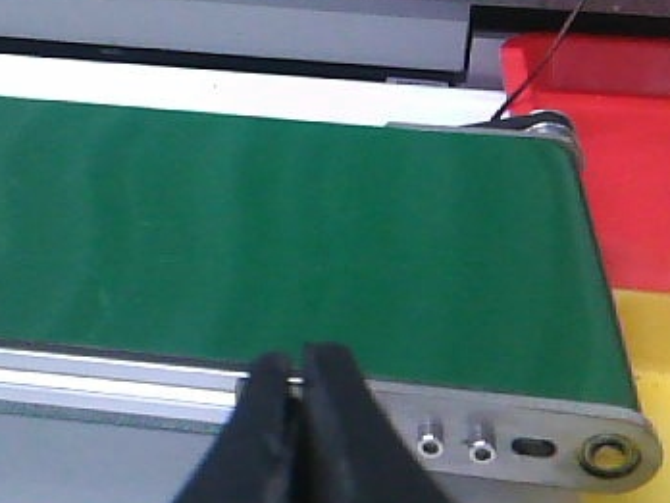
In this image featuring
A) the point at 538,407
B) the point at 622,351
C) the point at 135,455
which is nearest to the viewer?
the point at 538,407

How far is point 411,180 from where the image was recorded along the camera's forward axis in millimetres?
353

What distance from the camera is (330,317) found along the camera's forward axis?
0.29m

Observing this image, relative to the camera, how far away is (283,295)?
11.61 inches

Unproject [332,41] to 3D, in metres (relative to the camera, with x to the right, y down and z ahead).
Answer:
(-0.002, -0.131, 0.586)

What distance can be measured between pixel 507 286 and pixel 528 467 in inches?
2.32

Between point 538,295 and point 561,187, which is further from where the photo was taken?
point 561,187

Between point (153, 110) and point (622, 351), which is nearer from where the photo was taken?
point (622, 351)

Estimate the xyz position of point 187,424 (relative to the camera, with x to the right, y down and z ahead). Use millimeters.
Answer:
(-43, 50, 280)

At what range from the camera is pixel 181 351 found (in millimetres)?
273

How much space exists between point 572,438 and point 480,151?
0.467 feet

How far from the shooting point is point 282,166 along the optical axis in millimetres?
358

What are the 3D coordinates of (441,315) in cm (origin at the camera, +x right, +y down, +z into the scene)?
(3.2, 1.9, 29.0)

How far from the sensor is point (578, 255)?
31.8cm

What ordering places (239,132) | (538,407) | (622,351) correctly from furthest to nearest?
(239,132)
(622,351)
(538,407)

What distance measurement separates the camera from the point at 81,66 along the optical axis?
1.923ft

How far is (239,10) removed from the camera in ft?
1.89

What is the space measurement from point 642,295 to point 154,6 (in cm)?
35.4

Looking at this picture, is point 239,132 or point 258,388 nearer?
point 258,388

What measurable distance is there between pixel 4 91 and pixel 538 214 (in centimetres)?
35.5

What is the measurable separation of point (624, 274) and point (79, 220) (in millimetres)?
241

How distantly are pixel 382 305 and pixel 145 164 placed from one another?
117mm

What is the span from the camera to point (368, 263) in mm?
311
